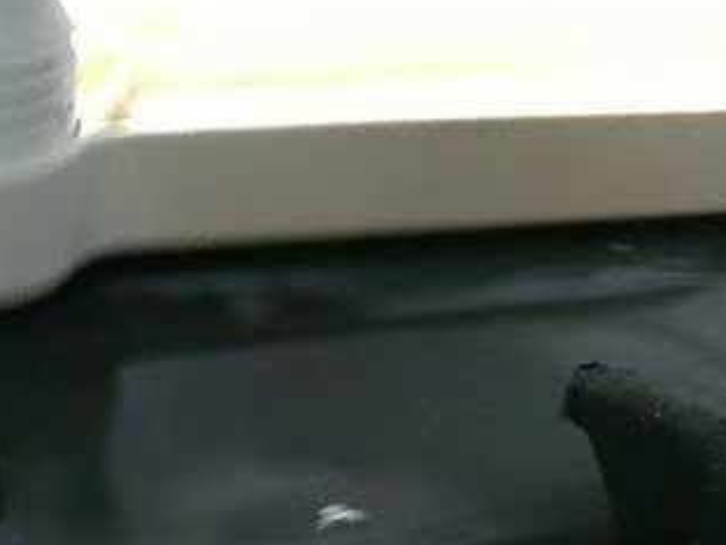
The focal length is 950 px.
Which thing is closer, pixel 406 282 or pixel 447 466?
pixel 447 466

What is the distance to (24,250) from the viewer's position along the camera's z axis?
0.21 m

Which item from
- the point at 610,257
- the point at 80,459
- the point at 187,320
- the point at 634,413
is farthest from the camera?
the point at 610,257

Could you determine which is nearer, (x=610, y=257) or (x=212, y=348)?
(x=212, y=348)

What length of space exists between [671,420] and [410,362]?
0.13 metres

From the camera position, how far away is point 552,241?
28.2 centimetres

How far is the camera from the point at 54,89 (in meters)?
0.20

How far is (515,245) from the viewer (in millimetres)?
277

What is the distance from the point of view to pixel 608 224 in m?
0.30

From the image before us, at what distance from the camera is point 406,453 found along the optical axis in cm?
20.0

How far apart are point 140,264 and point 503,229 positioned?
0.11 metres

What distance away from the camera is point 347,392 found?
0.21m

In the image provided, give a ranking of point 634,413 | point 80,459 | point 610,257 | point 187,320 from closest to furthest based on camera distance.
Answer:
1. point 634,413
2. point 80,459
3. point 187,320
4. point 610,257

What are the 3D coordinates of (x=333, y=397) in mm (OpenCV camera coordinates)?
(-7, 28, 210)

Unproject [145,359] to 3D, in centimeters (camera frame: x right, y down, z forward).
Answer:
(-4.9, 2.0, 20.7)

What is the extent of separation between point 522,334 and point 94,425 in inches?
4.30

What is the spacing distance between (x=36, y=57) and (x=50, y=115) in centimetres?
1.4

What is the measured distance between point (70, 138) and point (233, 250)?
5.6 centimetres

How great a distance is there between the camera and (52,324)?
0.21 meters

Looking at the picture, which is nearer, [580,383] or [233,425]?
[580,383]

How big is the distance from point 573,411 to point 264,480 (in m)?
0.09

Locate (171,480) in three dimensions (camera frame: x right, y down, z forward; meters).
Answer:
(-0.037, 0.041, 0.180)

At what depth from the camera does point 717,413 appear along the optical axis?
9.0 centimetres
